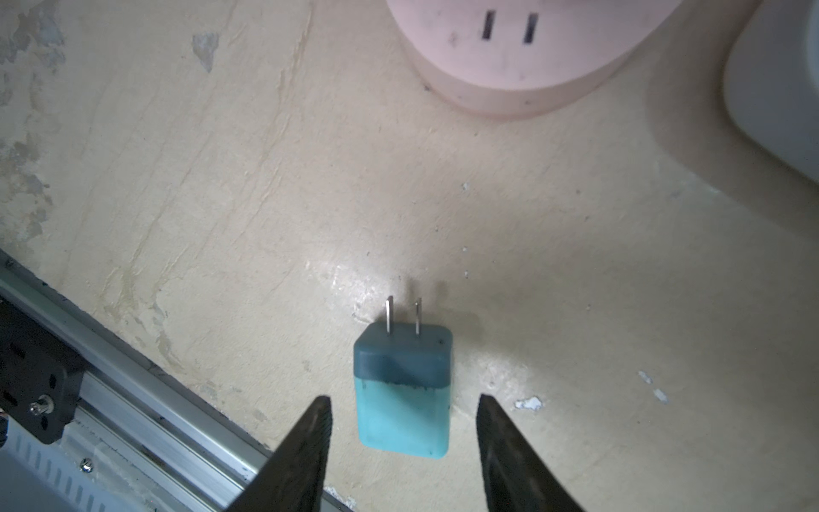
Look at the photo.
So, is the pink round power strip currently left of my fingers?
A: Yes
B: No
B
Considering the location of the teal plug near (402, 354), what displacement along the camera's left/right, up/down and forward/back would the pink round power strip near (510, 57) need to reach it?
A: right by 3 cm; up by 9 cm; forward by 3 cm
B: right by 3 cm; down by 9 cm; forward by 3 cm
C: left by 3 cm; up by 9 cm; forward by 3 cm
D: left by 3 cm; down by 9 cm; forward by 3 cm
D
